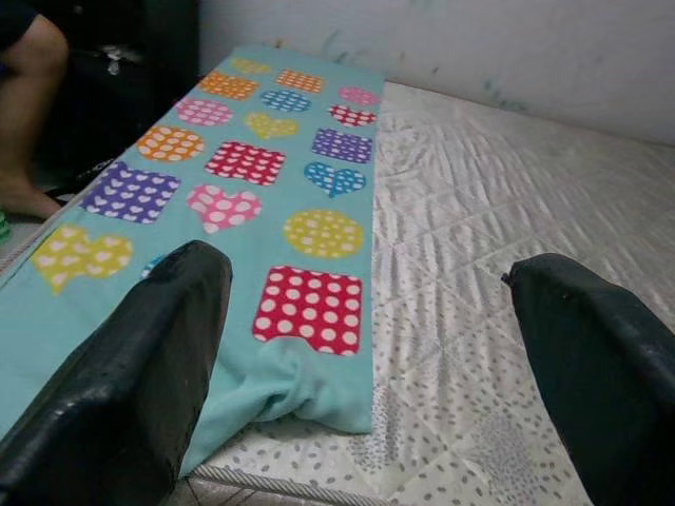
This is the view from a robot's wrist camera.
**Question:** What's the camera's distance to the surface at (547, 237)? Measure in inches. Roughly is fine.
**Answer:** Approximately 34 inches.

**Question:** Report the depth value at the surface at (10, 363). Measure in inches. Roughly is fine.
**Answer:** Approximately 17 inches.

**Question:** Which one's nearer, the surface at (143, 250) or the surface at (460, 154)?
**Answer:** The surface at (143, 250).

